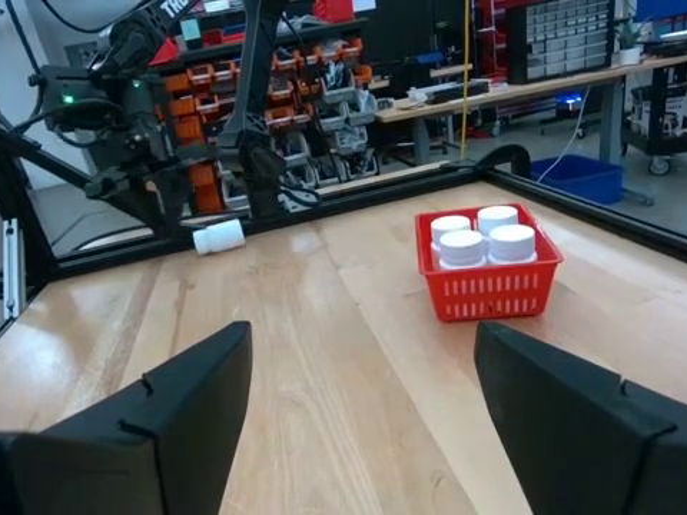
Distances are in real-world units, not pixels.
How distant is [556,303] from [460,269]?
0.330 feet

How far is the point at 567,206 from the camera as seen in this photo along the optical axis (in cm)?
61.3

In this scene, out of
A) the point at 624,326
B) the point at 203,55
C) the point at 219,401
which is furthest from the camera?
the point at 203,55

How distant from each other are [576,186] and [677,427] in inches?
115.21

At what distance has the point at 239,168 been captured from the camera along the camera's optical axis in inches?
27.43

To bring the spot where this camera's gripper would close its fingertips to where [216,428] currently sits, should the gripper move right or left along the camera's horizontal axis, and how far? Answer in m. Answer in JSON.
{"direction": "left", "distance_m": 0.026}

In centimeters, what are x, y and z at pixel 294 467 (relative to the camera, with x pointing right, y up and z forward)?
(-3.2, -13.5, 29.4)

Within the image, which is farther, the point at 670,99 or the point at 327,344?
the point at 670,99

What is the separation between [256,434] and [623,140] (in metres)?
3.759

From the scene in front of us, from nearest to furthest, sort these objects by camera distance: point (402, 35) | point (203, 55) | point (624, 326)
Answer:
point (624, 326)
point (203, 55)
point (402, 35)

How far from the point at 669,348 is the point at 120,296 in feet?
1.926

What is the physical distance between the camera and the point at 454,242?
410 mm

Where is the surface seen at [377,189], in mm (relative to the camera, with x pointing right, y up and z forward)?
(57, 117, 799)

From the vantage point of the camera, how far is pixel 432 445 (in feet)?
0.966

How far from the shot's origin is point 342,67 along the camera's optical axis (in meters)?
2.181

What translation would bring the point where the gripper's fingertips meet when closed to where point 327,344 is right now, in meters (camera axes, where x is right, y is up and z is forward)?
(-0.020, -0.060, 0.310)

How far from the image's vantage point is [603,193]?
2724mm

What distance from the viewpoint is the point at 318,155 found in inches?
92.95

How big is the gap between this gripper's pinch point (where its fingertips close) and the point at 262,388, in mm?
288

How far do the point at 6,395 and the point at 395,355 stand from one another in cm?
37.1

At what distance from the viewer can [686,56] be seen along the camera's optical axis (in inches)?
100.65

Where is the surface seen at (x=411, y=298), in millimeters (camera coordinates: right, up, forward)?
(68, -41, 473)

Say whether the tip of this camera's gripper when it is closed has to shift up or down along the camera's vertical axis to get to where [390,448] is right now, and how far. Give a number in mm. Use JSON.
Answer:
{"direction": "down", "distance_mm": 104}

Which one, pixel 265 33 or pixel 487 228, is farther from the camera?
pixel 265 33

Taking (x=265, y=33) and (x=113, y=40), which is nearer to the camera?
(x=113, y=40)

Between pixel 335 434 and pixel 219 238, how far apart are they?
0.439m

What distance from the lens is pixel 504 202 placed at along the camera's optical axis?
0.685 m
